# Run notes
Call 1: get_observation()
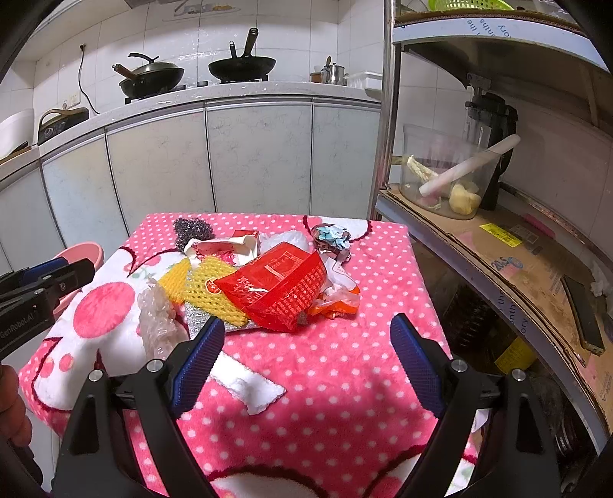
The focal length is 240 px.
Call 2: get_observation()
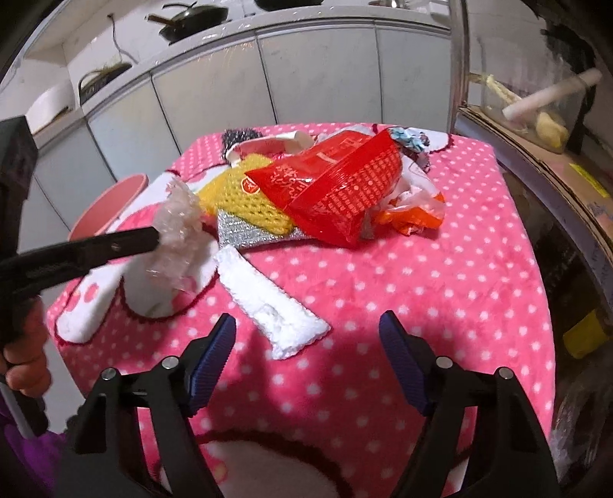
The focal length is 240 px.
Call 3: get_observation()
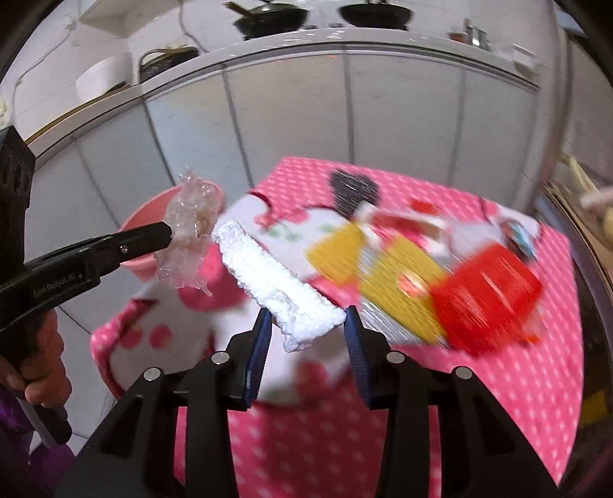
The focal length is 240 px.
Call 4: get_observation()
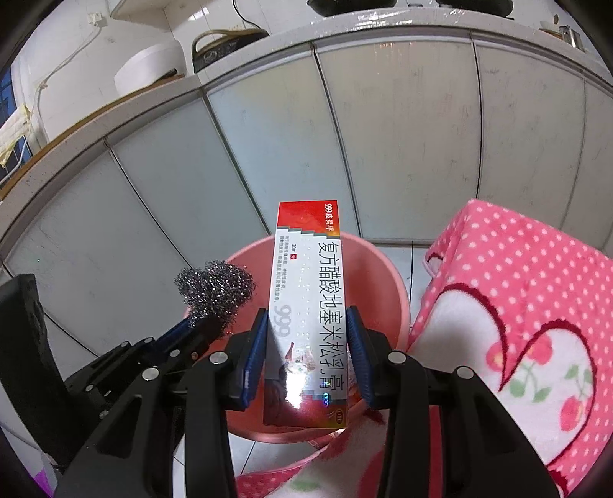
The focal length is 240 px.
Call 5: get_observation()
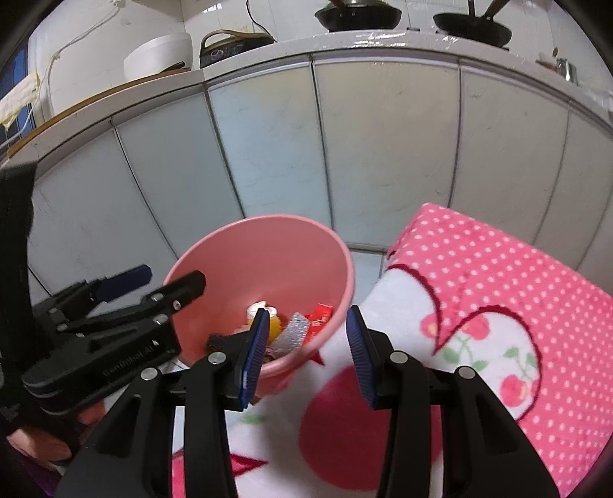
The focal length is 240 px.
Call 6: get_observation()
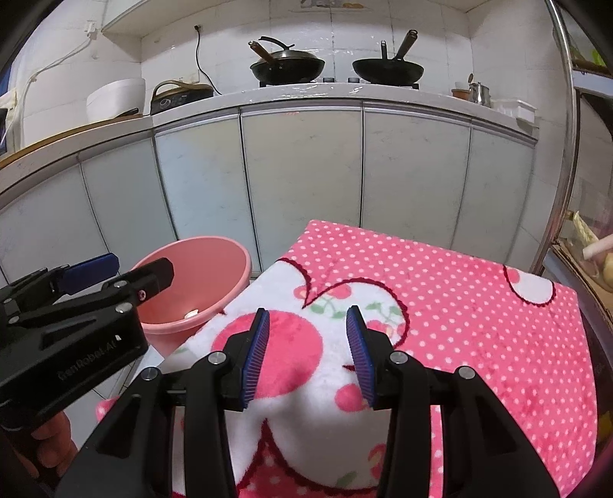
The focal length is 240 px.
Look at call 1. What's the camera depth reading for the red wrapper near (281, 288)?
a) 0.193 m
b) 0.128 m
a
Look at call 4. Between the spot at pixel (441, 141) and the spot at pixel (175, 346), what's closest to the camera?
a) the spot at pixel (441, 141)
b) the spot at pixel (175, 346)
b
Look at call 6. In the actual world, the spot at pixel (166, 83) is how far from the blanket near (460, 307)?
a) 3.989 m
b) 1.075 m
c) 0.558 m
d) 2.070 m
b
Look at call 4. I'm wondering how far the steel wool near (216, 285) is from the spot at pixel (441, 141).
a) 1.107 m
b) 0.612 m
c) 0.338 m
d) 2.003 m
b
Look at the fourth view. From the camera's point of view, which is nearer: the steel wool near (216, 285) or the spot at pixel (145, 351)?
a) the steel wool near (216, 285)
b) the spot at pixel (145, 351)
b
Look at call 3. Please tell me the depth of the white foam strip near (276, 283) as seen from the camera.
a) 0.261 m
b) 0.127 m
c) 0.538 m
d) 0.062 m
b
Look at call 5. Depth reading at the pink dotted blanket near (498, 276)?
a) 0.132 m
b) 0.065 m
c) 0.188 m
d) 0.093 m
c
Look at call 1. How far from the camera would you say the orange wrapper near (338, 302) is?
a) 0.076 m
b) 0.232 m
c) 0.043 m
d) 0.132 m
b
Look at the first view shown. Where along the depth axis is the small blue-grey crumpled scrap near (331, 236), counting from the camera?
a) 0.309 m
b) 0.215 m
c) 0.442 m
a
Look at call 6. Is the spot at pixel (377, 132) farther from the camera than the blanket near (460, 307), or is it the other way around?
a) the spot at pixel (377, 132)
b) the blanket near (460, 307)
a
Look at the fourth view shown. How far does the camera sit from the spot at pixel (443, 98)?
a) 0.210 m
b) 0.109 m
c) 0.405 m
c
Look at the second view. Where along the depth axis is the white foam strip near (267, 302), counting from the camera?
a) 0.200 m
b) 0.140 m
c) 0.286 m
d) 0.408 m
b
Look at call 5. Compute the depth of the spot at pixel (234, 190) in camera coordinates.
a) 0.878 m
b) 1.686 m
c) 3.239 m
a
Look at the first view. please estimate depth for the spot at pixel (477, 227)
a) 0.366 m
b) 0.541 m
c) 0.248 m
a
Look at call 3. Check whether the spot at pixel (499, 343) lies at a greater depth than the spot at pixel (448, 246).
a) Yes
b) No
b
